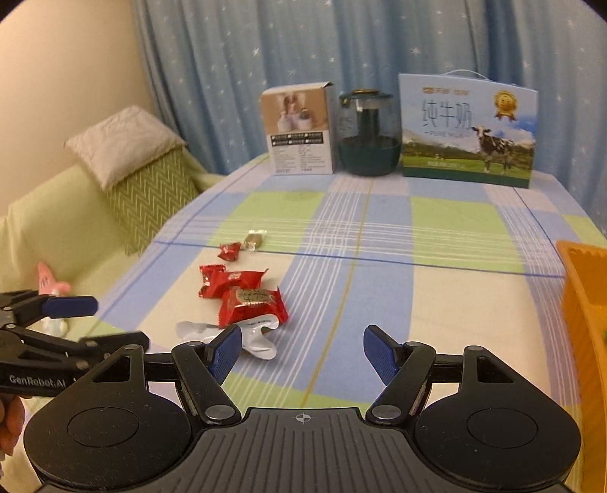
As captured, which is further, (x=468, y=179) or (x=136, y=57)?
(x=136, y=57)

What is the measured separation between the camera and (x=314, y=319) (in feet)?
0.910

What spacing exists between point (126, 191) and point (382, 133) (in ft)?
3.259

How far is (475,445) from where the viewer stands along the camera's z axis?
0.041 metres

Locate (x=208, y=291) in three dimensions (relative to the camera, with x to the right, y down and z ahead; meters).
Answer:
(-0.107, 0.033, 0.311)

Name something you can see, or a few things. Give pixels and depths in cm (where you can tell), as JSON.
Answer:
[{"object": "milk gift box", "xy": [469, 131], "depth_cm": 41.1}, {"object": "silver-and-green packet", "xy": [243, 334]}, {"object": "dark green glass jar", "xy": [368, 133]}, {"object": "white carton", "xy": [300, 133], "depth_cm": 52.4}, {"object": "orange bin", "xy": [584, 303]}, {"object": "small red sweet", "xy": [230, 250], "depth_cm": 36.7}]

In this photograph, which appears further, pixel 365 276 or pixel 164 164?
pixel 164 164

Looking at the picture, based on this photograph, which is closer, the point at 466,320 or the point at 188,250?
the point at 466,320

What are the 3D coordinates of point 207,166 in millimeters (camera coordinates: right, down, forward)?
(-495, -498, 1370)

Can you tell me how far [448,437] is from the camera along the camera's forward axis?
0.045 metres

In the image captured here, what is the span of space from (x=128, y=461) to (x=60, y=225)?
1313mm

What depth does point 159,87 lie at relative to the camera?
1.141 m

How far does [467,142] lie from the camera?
42.3 cm

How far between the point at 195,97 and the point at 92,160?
1.841 ft

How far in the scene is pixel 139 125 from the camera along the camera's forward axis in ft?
3.294

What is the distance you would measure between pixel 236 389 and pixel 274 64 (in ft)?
3.249

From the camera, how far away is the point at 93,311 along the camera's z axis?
20.7cm

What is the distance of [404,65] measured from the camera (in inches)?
24.68
